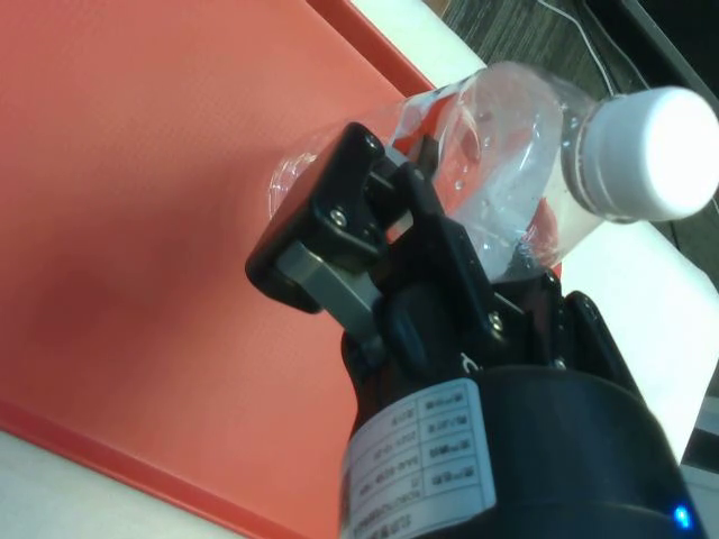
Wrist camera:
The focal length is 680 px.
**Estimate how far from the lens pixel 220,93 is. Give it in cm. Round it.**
33 centimetres

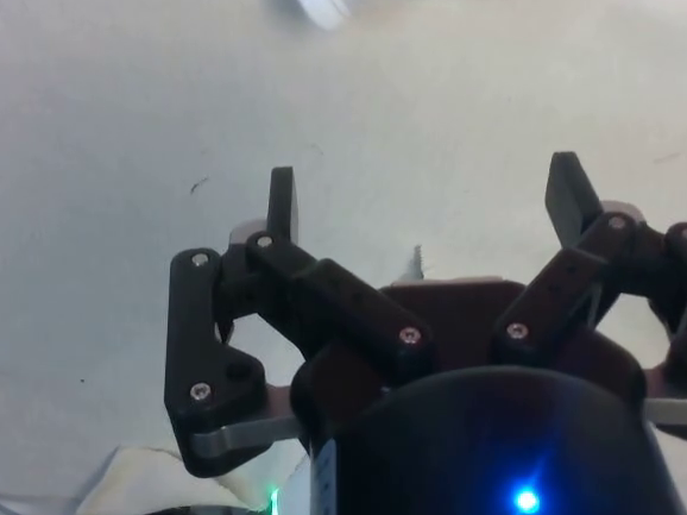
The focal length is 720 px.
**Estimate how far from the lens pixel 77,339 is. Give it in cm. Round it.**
54 centimetres

